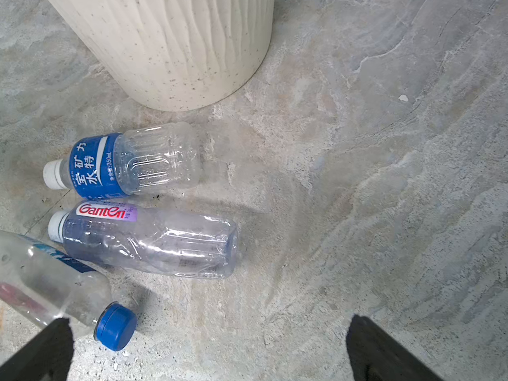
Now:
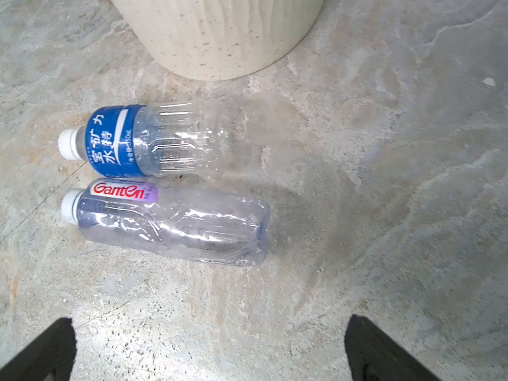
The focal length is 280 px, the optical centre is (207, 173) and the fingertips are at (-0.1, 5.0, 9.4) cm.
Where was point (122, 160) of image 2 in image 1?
[104, 180]
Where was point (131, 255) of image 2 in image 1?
[114, 272]
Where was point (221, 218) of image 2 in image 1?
[193, 235]
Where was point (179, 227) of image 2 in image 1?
[156, 244]
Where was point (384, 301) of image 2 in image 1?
[340, 285]
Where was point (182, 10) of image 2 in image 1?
[150, 55]
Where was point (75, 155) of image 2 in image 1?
[59, 183]
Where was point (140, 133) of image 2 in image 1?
[120, 155]
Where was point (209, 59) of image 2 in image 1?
[176, 93]
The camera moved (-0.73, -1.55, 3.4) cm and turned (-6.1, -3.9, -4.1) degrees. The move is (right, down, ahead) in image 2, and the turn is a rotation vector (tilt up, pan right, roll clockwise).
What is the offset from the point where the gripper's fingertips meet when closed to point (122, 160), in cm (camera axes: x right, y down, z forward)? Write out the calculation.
In image 1: (104, 180)
Lens distortion: small, but non-square pixels can throw off triangulation
Estimated depth: about 23.5 cm
Right of the camera = (x - centre x) * depth / focal length = (122 - 207) * 23.5 / 280 = -7.1 cm
Down from the camera = (y - centre y) * depth / focal length = (160 - 173) * 23.5 / 280 = -1.1 cm
Offset = (right, down, depth) - fingertips = (-7.1, -1.1, 23.5) - (-0.1, 5.0, 9.4) = (-7.0, -6.1, 14.1) cm
Would closing now pinch that exact spot? no
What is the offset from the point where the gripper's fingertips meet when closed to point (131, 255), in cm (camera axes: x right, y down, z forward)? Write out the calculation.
In image 1: (114, 272)
Lens distortion: small
Corrected for the turn = (114, 272) rotated by (6.1, 3.9, 4.1) degrees = (132, 232)
Parallax in y = 232 - 255 = -23 px
Pixels from centre = 232 - 173 = 59 px
Depth = (focal length * move down - pixels from centre * move ahead) / parallax = (280 * (-1.55) - 59 * 3.4) / (-23) = (-434 - 200.6) / (-23) = -634.6 / (-23) = 27.6 cm
Right of the camera: about -7.6 cm
Down from the camera: about 7.6 cm
Offset = (right, down, depth) - fingertips = (-7.6, 7.6, 27.6) - (-0.1, 5.0, 9.4) = (-7.5, 2.6, 18.2) cm
Would closing now pinch that exact spot? no
